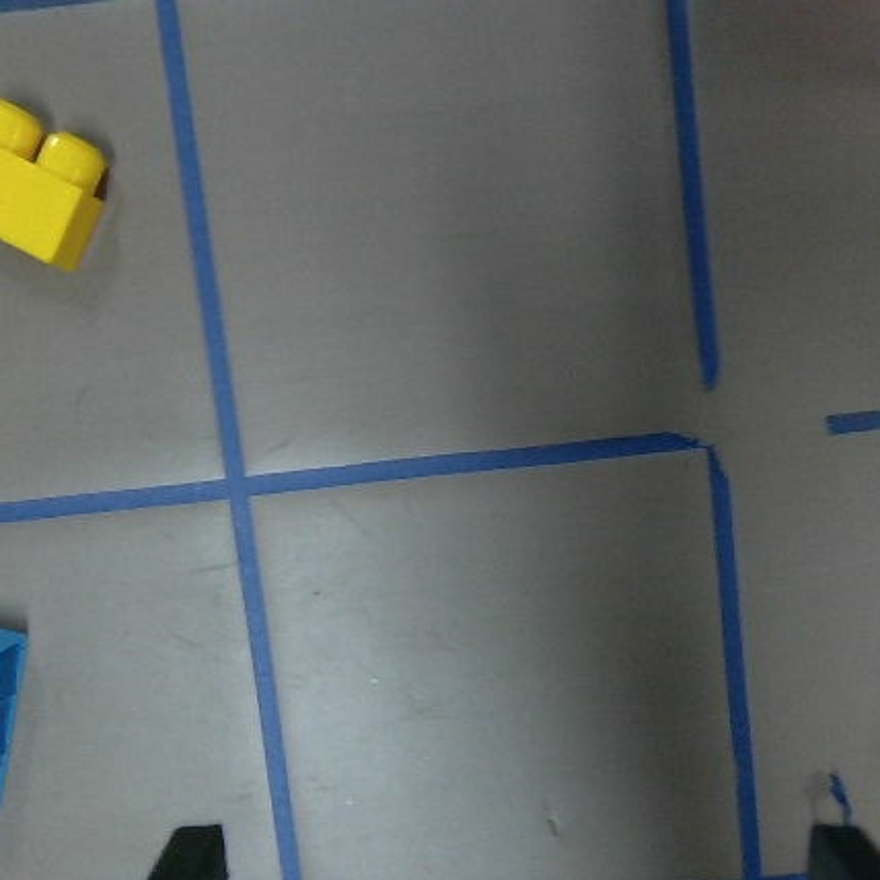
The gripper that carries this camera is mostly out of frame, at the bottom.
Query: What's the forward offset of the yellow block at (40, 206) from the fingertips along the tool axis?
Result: About 11.2 in.
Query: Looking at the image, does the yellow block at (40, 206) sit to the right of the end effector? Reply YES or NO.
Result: NO.
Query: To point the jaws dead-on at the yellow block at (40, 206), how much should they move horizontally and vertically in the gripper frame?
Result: 7.8 in left, 6.2 in up.
